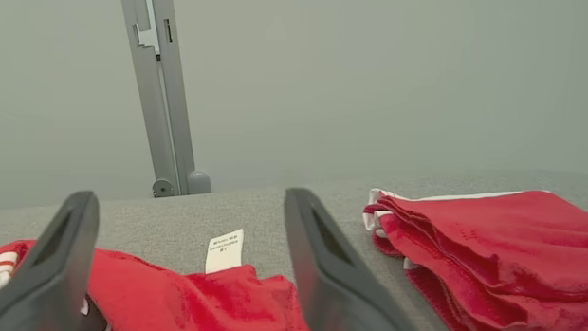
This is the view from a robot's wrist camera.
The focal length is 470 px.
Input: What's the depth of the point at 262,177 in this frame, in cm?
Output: 82.8 centimetres
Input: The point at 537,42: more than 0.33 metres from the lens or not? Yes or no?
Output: yes
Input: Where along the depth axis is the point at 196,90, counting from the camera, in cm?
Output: 74.8 centimetres
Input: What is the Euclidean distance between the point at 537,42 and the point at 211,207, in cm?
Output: 60.1 centimetres
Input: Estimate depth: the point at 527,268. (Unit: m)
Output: 0.261 metres
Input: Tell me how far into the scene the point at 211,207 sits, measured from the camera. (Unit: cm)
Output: 44.7 centimetres
